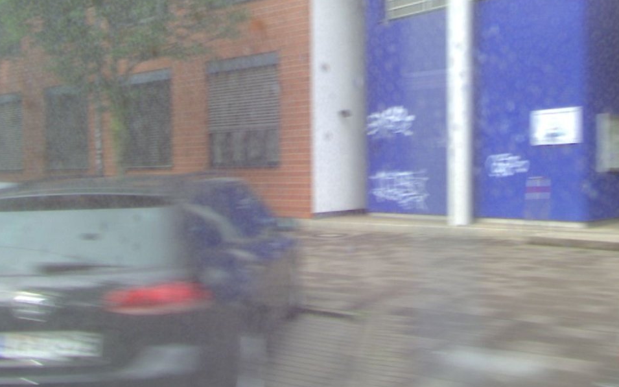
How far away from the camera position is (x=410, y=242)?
36.4 ft

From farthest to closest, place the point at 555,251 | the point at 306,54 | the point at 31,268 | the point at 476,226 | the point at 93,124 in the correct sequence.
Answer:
the point at 93,124, the point at 306,54, the point at 476,226, the point at 555,251, the point at 31,268

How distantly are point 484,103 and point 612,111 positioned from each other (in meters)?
2.32

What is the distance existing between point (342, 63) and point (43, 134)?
35.2ft

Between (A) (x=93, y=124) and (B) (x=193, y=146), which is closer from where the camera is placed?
(B) (x=193, y=146)

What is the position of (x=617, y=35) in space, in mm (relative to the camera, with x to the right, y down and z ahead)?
(5762, -2841, 11683)

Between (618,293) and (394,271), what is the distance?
2.79 metres

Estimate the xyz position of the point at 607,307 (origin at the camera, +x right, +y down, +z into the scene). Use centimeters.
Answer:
(291, 107, 613)

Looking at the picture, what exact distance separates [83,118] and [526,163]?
43.4ft

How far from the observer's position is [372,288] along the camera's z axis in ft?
24.5

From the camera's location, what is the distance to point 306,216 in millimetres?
14062

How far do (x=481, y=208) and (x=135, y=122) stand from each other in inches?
394

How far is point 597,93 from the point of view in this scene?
11.1 meters

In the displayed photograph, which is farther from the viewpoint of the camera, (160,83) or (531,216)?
(160,83)

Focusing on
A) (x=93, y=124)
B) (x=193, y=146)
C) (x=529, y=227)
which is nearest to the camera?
(x=529, y=227)

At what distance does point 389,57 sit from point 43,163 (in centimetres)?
1215

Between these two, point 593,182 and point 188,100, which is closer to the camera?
point 593,182

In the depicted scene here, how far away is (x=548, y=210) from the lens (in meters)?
11.3

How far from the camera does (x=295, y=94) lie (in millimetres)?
14158

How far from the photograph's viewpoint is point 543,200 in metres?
10.5

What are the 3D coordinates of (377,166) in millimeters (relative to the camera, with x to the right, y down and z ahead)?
(1552, -595, 14372)

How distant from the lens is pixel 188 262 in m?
3.23

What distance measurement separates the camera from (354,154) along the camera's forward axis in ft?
50.3
